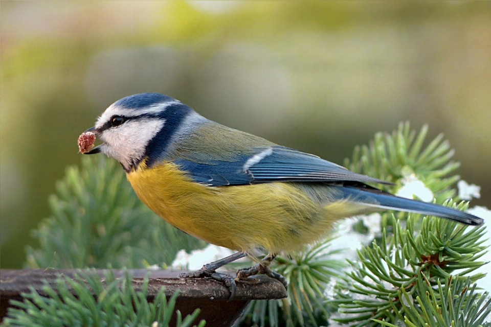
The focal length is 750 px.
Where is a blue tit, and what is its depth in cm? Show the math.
Pixel: (236, 182)
Edge pixels: (89, 130), (482, 222)
Apparent size = √((482 − 89)² + (222 − 130)²) = 404 px
Actual size ≈ 11.8 cm
Depth = focal length × actual size / apparent size = 750 × 11.8 / 404 = 21.9 cm
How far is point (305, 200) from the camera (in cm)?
21.6
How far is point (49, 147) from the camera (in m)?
0.318
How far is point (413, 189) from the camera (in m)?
0.224
